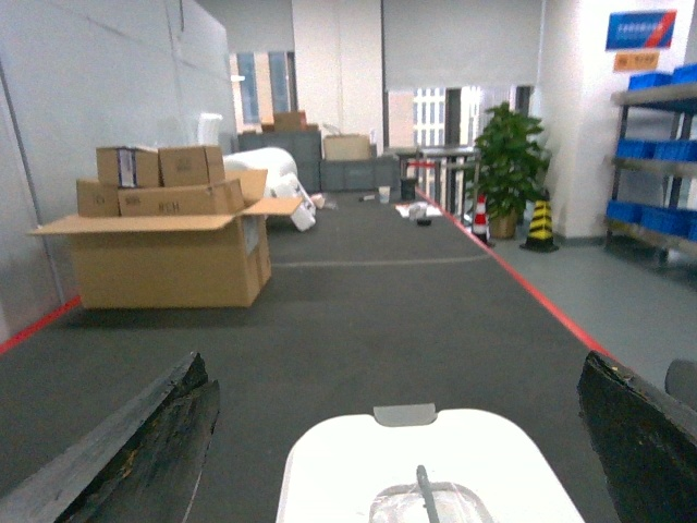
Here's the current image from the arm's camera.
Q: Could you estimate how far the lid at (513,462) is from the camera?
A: 390 millimetres.
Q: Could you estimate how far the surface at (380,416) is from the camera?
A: 452 millimetres.
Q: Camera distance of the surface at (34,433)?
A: 703 millimetres.
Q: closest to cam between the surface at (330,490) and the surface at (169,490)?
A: The surface at (169,490).
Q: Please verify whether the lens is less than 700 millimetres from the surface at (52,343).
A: No.
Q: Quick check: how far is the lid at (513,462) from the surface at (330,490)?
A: 163 millimetres.
